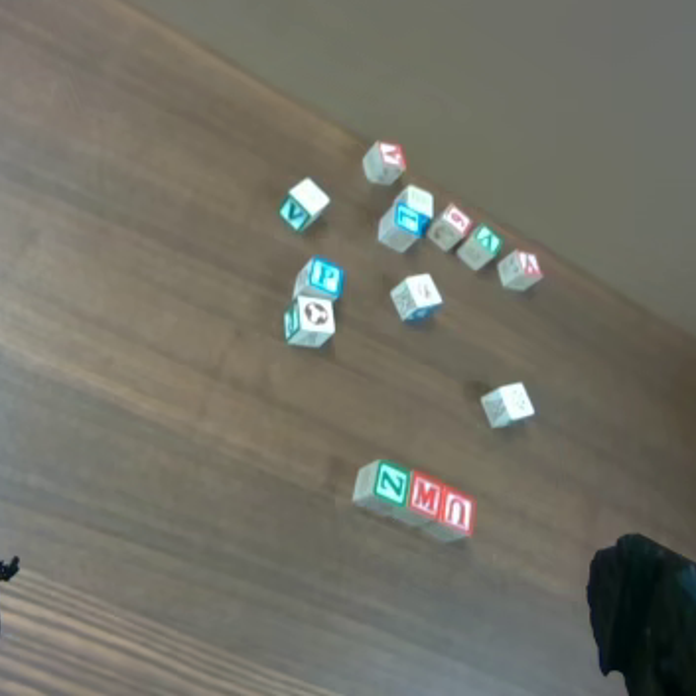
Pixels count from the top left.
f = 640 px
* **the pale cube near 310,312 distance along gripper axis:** 0.397 m
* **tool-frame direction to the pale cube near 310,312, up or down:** down
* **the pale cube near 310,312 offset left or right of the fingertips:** right by 0.005 m
